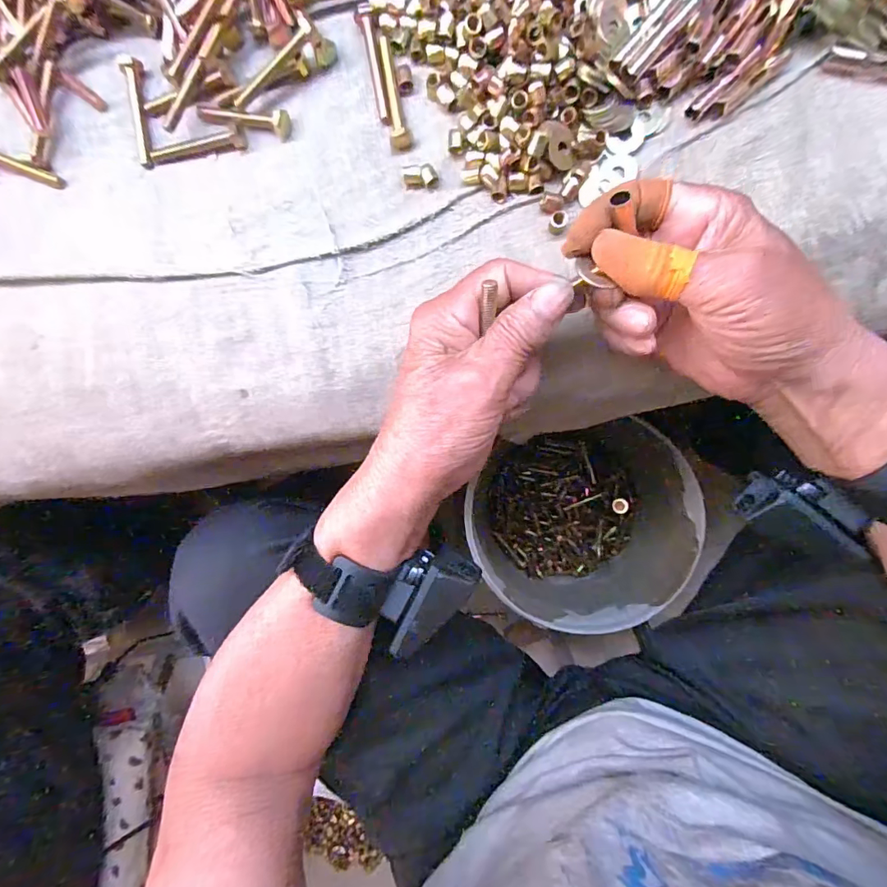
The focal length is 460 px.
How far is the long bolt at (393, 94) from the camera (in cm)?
28.7
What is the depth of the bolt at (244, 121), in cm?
29.5
